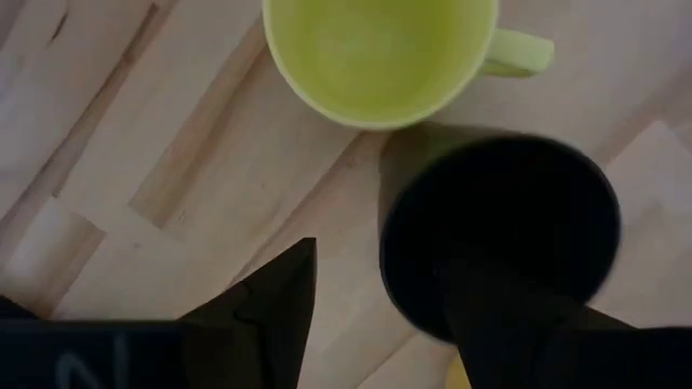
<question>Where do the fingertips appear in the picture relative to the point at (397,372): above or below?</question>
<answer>Above</answer>
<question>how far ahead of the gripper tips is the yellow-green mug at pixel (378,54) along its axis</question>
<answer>5.1 in</answer>
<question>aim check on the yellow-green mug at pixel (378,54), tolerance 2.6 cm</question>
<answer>Nope</answer>
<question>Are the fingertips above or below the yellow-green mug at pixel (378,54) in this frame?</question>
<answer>Below</answer>
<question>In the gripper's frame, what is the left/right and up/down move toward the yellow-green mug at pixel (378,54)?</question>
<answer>0.3 in right, 2.5 in up</answer>
